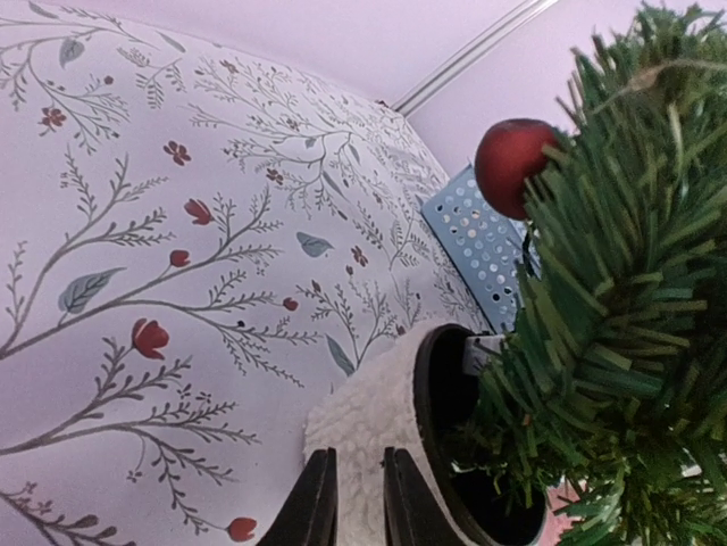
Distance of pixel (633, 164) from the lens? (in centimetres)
7.5
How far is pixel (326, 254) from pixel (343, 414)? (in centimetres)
12.3
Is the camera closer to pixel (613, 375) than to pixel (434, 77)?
Yes
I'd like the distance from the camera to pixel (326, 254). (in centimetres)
24.3
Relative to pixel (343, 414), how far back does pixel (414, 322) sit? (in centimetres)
14.3
